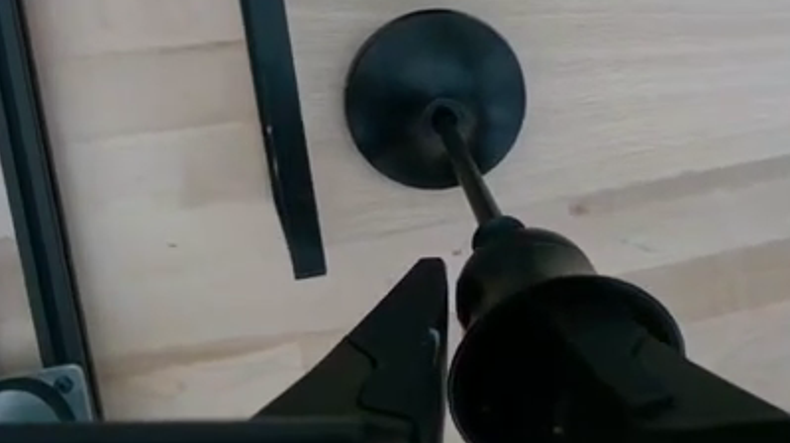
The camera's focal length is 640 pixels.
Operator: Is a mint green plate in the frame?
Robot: no
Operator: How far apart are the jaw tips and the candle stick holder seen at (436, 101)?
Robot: roughly 0.135 m
